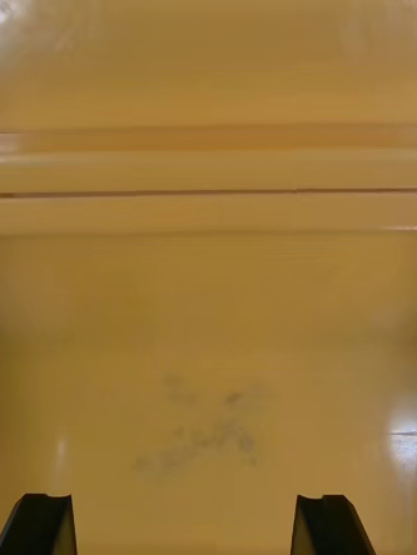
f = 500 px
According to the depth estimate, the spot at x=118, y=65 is 8.9 inches from the camera.
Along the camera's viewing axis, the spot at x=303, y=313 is 10.5 inches out.
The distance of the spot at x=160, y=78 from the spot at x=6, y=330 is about 6.3 inches.
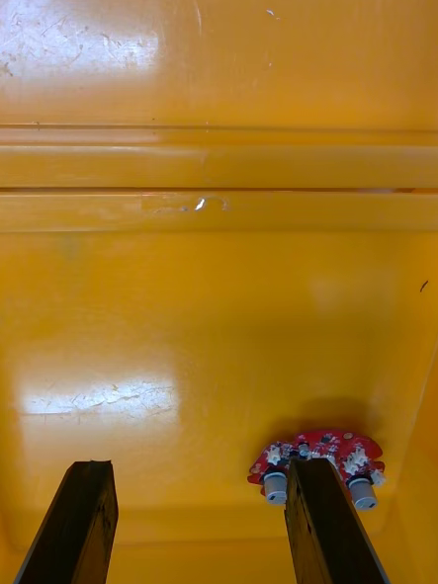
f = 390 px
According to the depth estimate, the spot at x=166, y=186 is 5.5 inches from the camera.
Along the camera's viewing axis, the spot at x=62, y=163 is 5.2 inches out.
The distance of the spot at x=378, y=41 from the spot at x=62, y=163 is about 6.2 inches.
